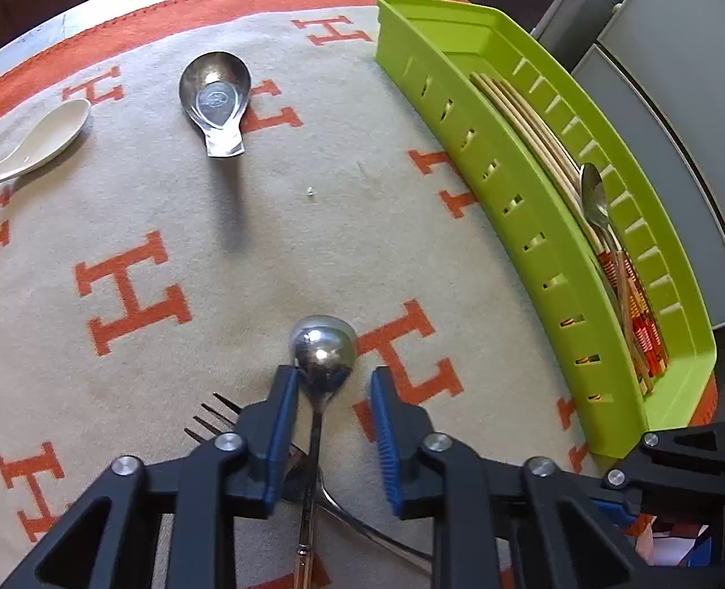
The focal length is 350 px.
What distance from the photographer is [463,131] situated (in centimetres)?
15.9

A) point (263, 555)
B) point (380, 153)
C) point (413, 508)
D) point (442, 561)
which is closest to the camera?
point (442, 561)

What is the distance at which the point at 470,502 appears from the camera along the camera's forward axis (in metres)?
0.060

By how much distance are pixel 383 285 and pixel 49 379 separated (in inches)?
6.07

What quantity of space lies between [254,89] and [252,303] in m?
0.125

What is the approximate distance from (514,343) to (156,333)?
0.157 meters

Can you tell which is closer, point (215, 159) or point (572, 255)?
point (572, 255)

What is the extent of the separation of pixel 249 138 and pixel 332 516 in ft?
0.572

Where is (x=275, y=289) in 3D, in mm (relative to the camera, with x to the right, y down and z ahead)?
(-35, -2, 136)

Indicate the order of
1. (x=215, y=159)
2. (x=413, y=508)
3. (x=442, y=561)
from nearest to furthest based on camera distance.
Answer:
(x=442, y=561)
(x=413, y=508)
(x=215, y=159)

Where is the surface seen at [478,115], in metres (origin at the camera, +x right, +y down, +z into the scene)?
(0.056, -0.083, 0.142)

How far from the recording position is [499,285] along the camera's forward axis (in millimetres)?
161

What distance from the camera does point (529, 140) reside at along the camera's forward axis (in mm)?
192

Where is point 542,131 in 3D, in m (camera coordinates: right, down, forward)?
(0.127, -0.110, 0.201)

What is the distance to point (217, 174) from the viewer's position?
14.5 centimetres

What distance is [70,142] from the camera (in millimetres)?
126

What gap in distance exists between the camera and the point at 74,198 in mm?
125

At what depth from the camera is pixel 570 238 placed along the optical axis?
4.87 inches

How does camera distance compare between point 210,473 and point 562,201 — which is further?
point 562,201

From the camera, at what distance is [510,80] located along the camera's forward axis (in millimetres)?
218

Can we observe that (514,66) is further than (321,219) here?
Yes

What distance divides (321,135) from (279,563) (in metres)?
0.196

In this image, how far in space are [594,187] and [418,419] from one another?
18.6 cm
